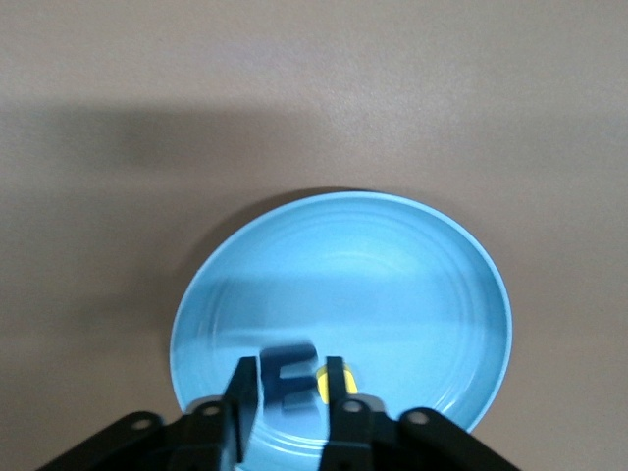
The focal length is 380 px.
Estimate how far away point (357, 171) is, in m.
0.211
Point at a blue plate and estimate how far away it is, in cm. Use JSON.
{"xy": [367, 275], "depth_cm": 22.5}
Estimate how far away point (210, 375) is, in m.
0.224
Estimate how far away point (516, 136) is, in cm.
21.5
